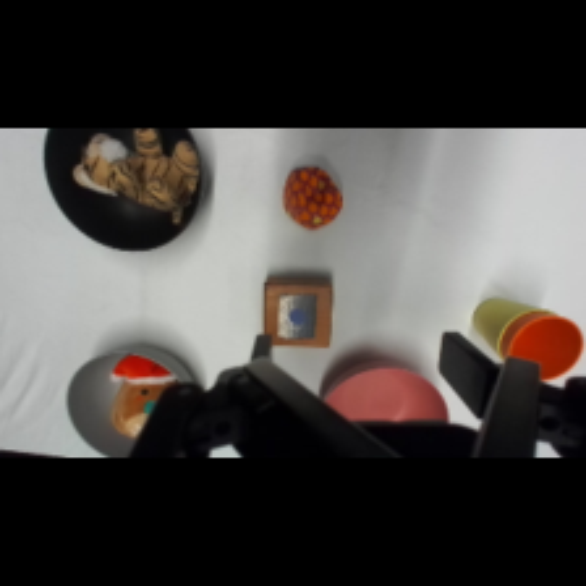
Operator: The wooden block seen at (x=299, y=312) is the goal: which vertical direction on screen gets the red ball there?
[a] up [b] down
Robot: [b]
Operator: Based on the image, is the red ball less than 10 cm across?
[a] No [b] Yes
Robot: [b]
